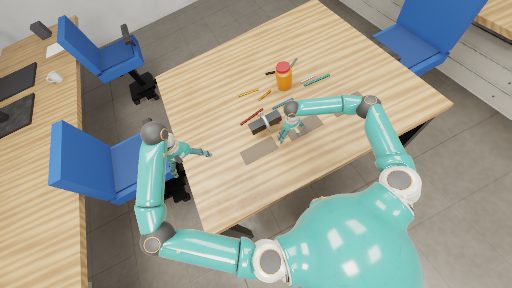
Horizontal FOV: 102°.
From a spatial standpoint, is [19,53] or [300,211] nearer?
[300,211]

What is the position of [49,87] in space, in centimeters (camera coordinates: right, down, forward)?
(-178.9, -48.9, 181.7)

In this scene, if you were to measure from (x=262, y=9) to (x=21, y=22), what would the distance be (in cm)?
325.9

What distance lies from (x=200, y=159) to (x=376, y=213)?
2.949 ft

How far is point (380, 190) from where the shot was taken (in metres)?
0.622

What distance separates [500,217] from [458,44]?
135.5 centimetres

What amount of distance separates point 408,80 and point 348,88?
0.318 meters

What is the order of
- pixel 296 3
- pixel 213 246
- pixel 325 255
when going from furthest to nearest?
pixel 296 3
pixel 213 246
pixel 325 255

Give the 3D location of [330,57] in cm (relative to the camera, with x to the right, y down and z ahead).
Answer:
(48.2, -55.9, 135.5)

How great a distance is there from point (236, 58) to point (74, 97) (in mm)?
1352

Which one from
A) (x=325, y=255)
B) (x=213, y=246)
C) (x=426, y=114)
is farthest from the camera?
(x=426, y=114)

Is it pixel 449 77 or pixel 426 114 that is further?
pixel 449 77

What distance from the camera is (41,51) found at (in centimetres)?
213.3

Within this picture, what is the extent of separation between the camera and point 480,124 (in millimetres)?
1747

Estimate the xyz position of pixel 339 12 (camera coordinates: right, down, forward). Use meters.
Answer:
(1.077, -1.697, 2.706)

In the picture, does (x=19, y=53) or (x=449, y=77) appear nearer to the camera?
(x=449, y=77)

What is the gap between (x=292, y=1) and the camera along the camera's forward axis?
3.001 meters

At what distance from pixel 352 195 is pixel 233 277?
1.341 m

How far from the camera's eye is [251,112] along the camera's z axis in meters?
1.275

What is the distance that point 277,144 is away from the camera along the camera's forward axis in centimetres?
114.4

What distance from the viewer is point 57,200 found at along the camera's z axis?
1263 mm

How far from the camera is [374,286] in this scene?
508 millimetres

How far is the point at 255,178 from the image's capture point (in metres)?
1.080
